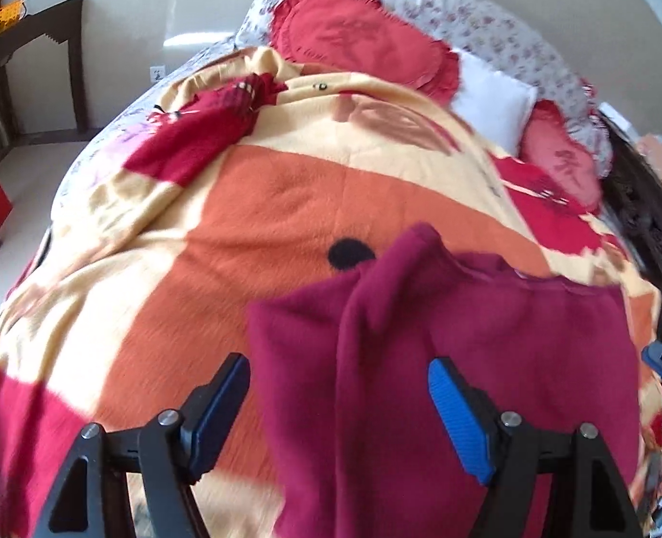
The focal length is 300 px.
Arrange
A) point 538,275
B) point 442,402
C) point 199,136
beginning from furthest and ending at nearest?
point 538,275
point 199,136
point 442,402

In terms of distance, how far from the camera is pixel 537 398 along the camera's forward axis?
0.157m

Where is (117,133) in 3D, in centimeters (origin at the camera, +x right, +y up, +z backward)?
(-31.4, 20.2, -31.4)

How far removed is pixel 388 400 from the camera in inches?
5.87

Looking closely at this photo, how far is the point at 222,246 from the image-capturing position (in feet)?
0.626

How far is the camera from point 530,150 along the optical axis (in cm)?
66.3

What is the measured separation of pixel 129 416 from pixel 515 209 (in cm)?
42.9

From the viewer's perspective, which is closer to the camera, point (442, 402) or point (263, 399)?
point (442, 402)

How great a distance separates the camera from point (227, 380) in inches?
3.45

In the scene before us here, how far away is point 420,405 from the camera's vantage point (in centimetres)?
14.9

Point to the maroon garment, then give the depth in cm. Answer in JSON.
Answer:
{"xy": [446, 336], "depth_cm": 17.7}

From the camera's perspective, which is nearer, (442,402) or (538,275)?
(442,402)

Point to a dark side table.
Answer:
[57, 22]

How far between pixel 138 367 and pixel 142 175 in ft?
0.465

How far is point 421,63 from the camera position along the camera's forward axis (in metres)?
0.496

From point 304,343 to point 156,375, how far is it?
0.088m

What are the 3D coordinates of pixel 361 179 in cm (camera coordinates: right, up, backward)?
(2.5, 7.4, -23.6)

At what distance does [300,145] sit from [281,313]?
158 millimetres

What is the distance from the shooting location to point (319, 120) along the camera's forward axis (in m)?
0.280
